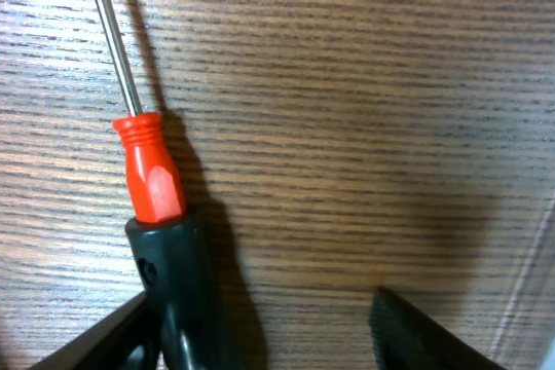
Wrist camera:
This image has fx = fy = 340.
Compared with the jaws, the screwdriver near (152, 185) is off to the left.
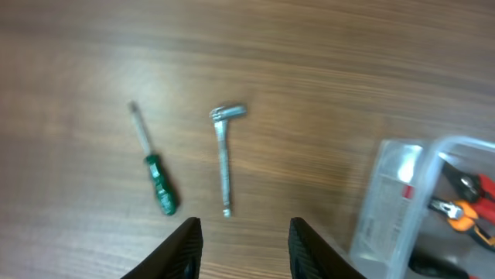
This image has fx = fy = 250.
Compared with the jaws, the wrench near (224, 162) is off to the left.
